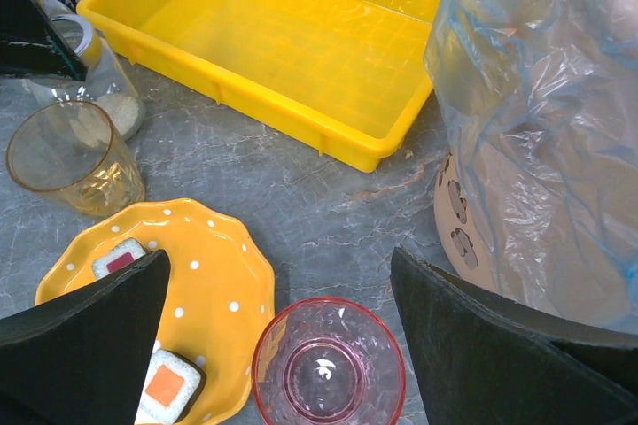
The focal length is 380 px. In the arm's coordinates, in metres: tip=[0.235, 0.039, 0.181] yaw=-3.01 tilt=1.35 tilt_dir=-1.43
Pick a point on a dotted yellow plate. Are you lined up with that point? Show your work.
Dotted yellow plate: at (216, 316)
Going straight down, the gripper lands at: (290, 308)
Gap right in the image ≈ -0.063 m
Gap up in the image ≈ 0.012 m (measured in the arm's xy plane; from this camera angle, the point appears below the landing spot)
Image right, in the arm's axes = (cos(yaw), sin(yaw)) = (cos(-3.01), sin(-3.01)) = (-0.991, -0.131)
Image up, in the arm's axes = (-sin(yaw), cos(yaw)) = (0.131, -0.991)
Move = gap right * image right + gap up * image up = -0.063 * (-0.991, -0.131) + 0.012 * (0.131, -0.991) = (0.064, -0.004) m
Target = tip + move = (0.235, 0.039) + (0.064, -0.004) = (0.299, 0.035) m
Distance to move = sqrt(0.064^2 + (-0.004)^2) = 0.064 m
Lined up (within 0.02 m)? 0.064 >= 0.02, so no
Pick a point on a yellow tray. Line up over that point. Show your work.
Yellow tray: at (307, 62)
Going straight down, the gripper lands at: (290, 308)
Gap right in the image ≈ 0.020 m
Gap up in the image ≈ 0.292 m
Image right, in the arm's axes = (cos(yaw), sin(yaw)) = (cos(-3.01), sin(-3.01)) = (-0.991, -0.131)
Image up, in the arm's axes = (-sin(yaw), cos(yaw)) = (0.131, -0.991)
Move = gap right * image right + gap up * image up = 0.020 * (-0.991, -0.131) + 0.292 * (0.131, -0.991) = (0.018, -0.292) m
Target = tip + move = (0.235, 0.039) + (0.018, -0.292) = (0.253, -0.253) m
Distance to move = sqrt(0.018^2 + (-0.292)^2) = 0.293 m
Lined up before moving (within 0.02 m)? 0.293 >= 0.02, so no
